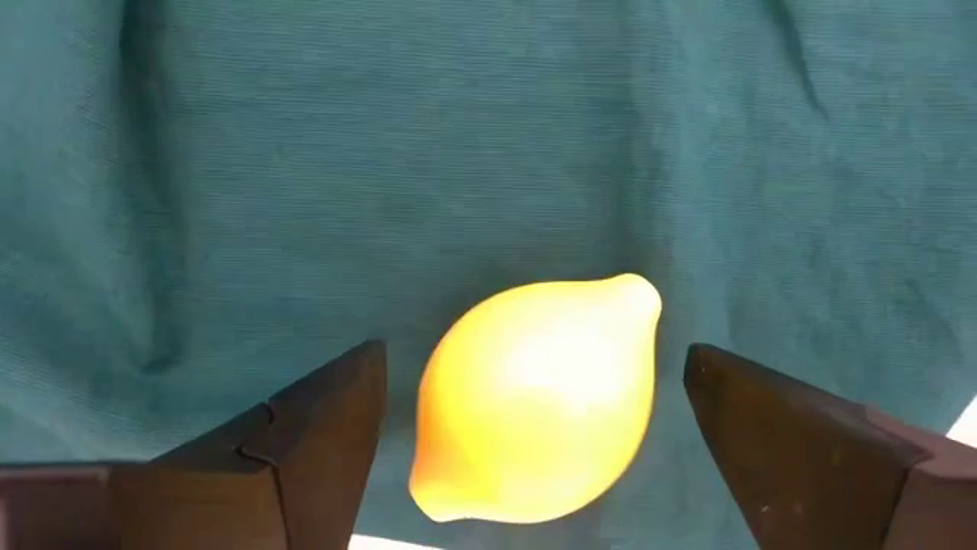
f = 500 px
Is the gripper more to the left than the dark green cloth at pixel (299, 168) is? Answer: no
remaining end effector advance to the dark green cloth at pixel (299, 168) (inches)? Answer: 0.4 in
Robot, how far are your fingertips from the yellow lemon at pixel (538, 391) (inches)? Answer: 0.7 in
